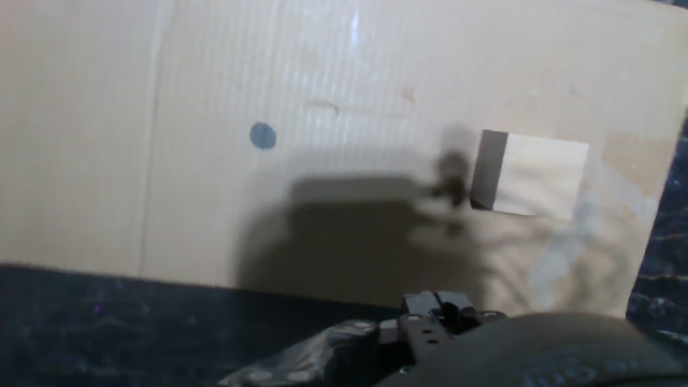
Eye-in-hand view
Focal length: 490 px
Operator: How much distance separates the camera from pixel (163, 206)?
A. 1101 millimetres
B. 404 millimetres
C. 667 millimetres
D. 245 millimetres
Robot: B
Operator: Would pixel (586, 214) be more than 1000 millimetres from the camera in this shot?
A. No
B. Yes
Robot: A
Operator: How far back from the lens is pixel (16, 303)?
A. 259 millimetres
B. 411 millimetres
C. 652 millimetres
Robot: B
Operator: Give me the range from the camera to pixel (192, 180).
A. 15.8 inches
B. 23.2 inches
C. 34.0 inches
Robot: A
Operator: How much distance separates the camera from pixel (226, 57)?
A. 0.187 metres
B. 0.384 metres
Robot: B
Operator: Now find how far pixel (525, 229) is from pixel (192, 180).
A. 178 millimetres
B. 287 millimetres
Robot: B
